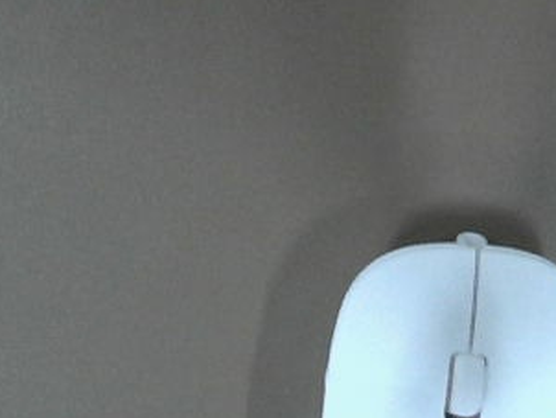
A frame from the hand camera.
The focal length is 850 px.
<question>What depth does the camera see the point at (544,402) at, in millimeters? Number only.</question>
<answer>171</answer>
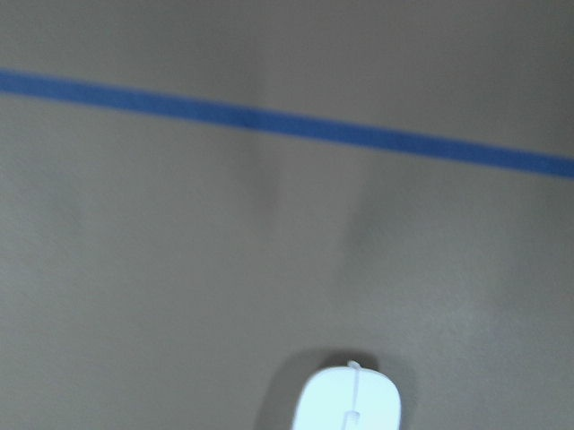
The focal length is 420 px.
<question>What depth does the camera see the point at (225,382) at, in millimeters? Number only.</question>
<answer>227</answer>
